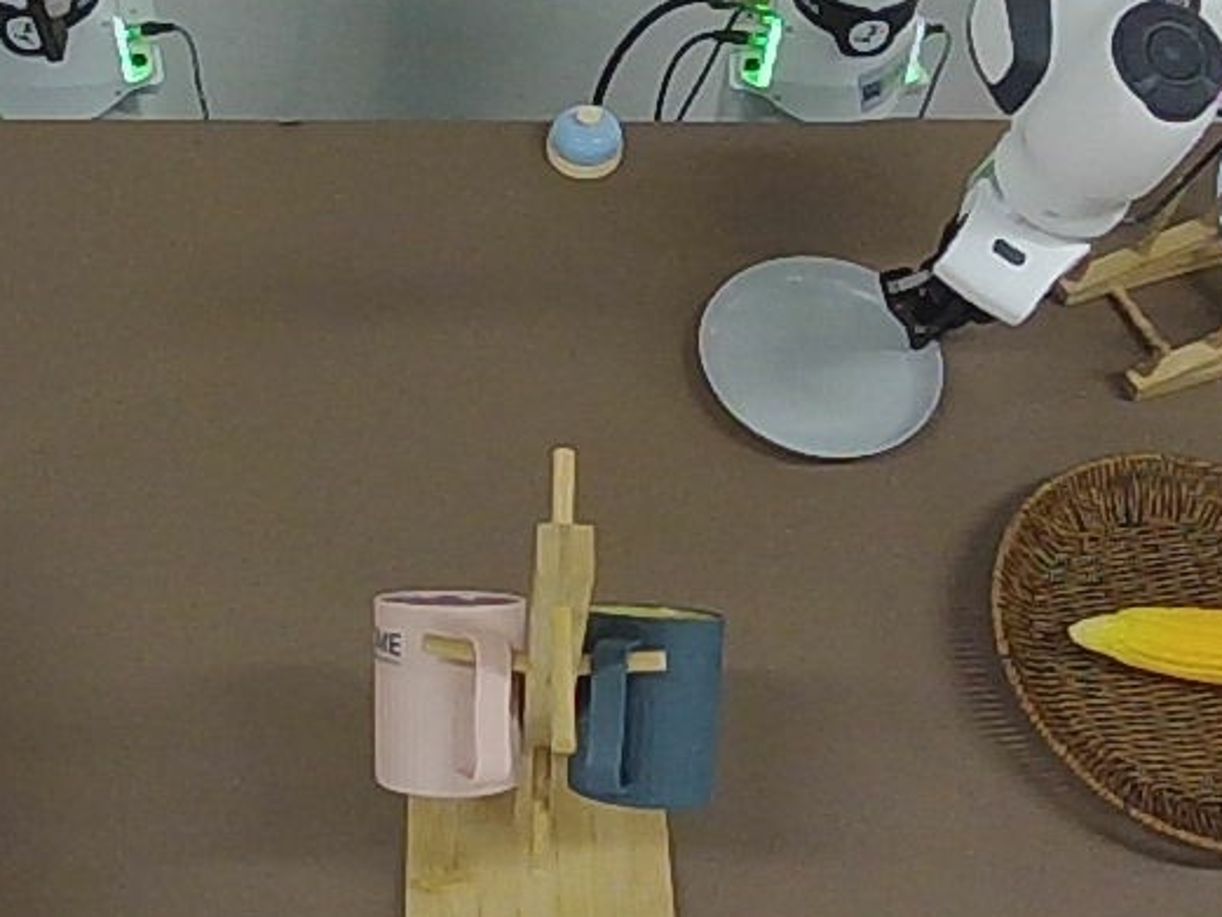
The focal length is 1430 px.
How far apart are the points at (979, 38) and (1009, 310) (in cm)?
17.2
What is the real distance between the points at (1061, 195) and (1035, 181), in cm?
1.8
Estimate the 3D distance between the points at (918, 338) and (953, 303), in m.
0.082
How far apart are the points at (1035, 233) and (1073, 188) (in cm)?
5.0
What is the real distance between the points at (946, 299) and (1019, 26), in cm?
23.1
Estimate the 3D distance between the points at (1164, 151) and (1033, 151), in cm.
7.6
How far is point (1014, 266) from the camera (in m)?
0.903
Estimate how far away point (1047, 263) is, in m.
0.903
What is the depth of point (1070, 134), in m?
0.830
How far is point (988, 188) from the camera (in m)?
0.913
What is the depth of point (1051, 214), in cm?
88.2
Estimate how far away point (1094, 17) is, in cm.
81.8
